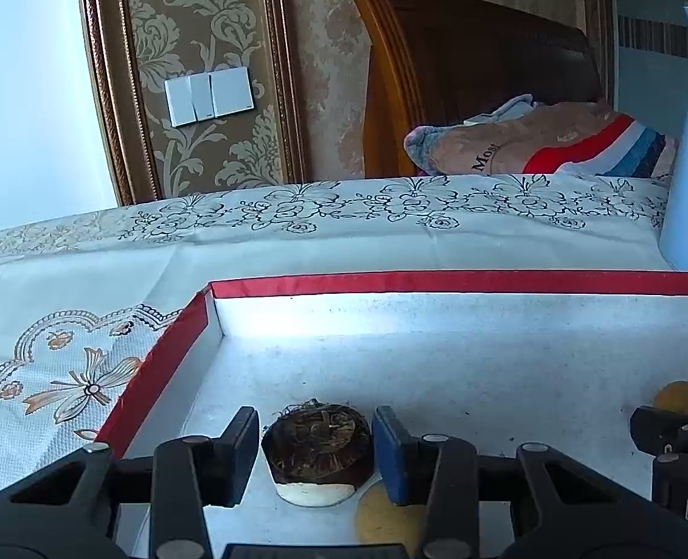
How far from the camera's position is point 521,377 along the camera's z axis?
0.207 meters

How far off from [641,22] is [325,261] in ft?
12.046

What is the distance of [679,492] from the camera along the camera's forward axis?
0.299 ft

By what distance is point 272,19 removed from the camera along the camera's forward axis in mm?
826

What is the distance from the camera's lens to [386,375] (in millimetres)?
217

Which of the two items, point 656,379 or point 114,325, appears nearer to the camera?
point 656,379

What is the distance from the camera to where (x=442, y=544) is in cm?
6.1

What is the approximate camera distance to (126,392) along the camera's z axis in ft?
0.545

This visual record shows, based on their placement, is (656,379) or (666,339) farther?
(666,339)

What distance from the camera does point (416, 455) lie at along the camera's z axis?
0.100 meters

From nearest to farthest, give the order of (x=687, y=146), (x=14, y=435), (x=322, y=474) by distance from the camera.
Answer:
(x=322, y=474), (x=14, y=435), (x=687, y=146)

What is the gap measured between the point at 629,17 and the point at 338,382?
12.431 feet

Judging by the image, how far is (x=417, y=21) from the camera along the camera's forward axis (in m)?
1.063

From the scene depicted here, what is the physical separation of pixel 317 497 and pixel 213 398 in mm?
84

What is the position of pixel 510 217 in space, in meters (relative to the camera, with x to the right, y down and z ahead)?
(0.148, -0.056, 0.387)

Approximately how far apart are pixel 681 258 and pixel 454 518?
13.38 inches

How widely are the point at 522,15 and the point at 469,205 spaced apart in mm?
1567

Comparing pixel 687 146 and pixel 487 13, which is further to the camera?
pixel 487 13

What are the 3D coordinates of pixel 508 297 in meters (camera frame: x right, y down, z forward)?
(0.088, 0.009, 0.233)

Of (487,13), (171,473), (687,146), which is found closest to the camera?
(171,473)

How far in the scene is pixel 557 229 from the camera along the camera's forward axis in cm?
36.7

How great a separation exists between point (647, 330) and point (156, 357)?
0.874 ft

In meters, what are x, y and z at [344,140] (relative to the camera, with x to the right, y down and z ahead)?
(0.004, -0.354, 1.124)
